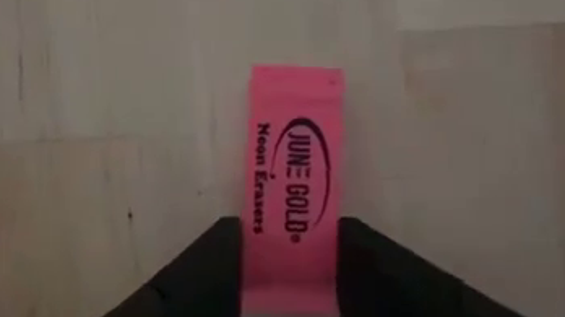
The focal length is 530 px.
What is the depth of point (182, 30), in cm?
11.4
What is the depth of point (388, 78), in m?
0.113
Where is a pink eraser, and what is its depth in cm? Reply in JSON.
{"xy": [289, 217], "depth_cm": 9.7}
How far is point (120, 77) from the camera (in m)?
0.112
